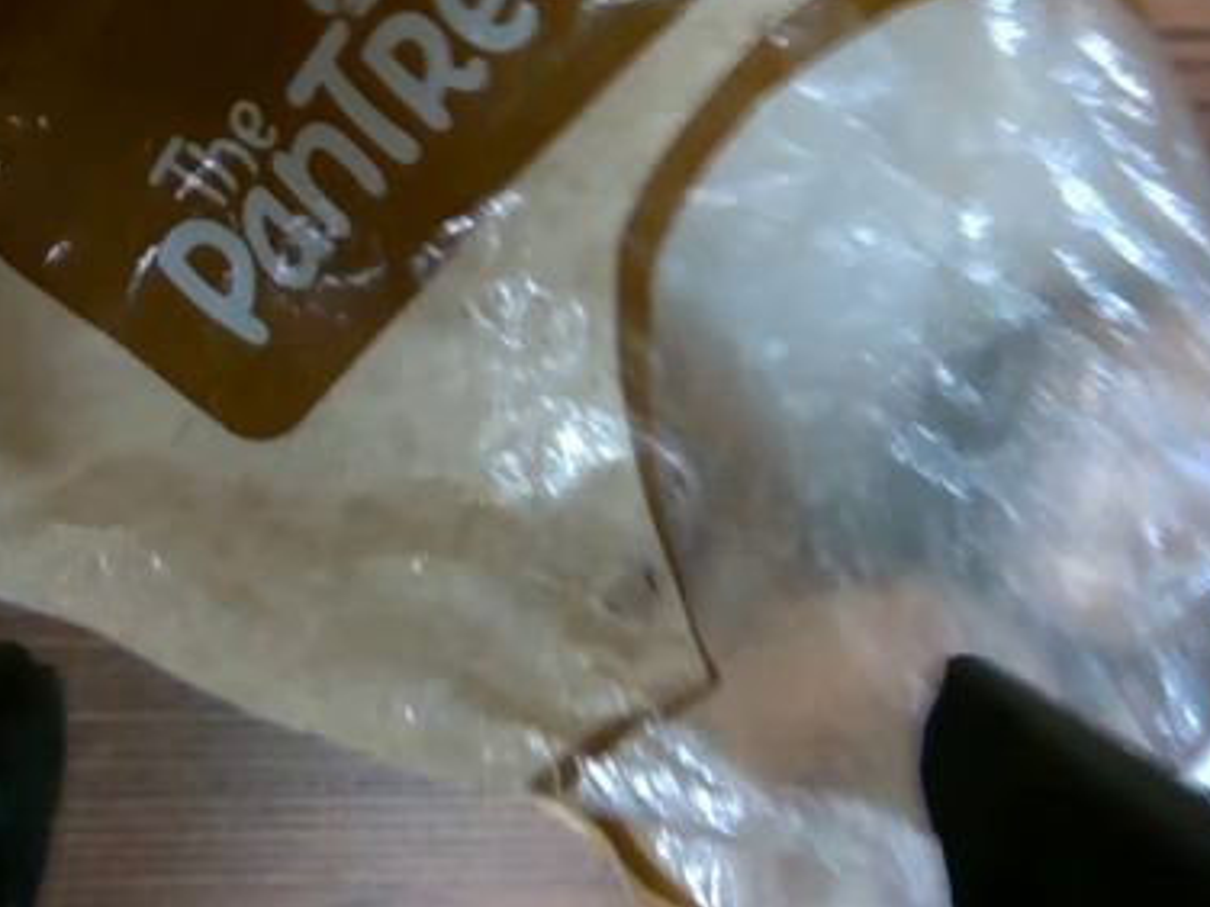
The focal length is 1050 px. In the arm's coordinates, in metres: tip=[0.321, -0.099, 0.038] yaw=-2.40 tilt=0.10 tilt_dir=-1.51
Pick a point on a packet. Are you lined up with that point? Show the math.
Packet: at (474, 249)
Where the gripper would land: (462, 578)
Gap right in the image ≈ 0.001 m
Gap up in the image ≈ 0.034 m
Image right, in the arm's axes = (cos(yaw), sin(yaw)) = (cos(-2.40), sin(-2.40)) = (-0.737, -0.675)
Image up, in the arm's axes = (-sin(yaw), cos(yaw)) = (0.675, -0.737)
Move = gap right × image right + gap up × image up = 0.001 × (-0.737, -0.675) + 0.034 × (0.675, -0.737) = (0.022, -0.026) m
Goal = tip + move = (0.321, -0.099) + (0.022, -0.026) = (0.343, -0.125) m
Distance to move = √(0.022² + (-0.026)²) = 0.034 m
Lined up (within 0.02 m)? 0.034 ≥ 0.02, so no
